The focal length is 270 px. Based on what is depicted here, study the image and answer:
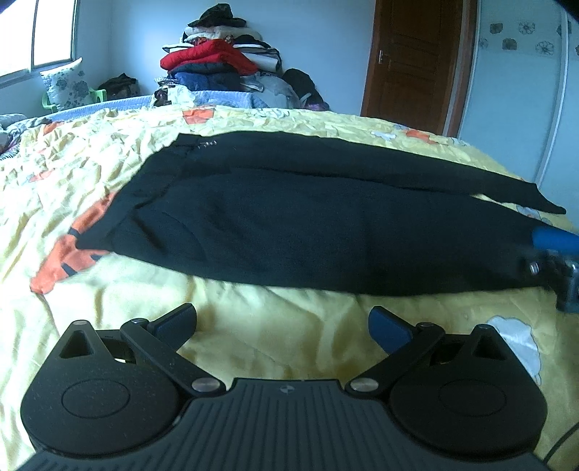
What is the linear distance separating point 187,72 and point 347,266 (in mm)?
1934

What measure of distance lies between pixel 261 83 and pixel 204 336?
7.046 ft

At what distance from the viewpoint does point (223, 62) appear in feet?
4.956

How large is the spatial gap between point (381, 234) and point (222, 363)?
0.175 metres

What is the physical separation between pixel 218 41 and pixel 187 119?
56.11 inches

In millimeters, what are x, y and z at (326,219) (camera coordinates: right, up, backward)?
(35, 23, -244)

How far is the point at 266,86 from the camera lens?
1.849 m

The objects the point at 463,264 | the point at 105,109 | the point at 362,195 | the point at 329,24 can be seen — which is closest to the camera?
the point at 463,264

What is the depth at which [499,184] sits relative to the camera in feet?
1.273

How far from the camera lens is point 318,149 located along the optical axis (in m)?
0.389

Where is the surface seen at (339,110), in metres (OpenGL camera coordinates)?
(0.502, 1.289, -2.346)

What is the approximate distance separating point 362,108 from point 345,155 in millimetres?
2356

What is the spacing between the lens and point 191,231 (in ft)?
0.701

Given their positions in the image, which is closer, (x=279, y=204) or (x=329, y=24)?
(x=279, y=204)

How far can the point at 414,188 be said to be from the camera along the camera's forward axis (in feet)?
1.081

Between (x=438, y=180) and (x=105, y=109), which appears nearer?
(x=438, y=180)

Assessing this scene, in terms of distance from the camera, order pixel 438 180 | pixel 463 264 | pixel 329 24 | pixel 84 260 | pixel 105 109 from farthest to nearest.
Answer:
pixel 329 24
pixel 105 109
pixel 438 180
pixel 463 264
pixel 84 260

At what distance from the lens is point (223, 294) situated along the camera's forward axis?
0.173 m

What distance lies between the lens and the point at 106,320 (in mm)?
139

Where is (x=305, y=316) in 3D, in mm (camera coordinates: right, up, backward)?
(11, -44, -164)

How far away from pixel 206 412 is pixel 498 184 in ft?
1.832

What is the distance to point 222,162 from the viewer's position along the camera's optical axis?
32.8cm

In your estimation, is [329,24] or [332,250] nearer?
[332,250]
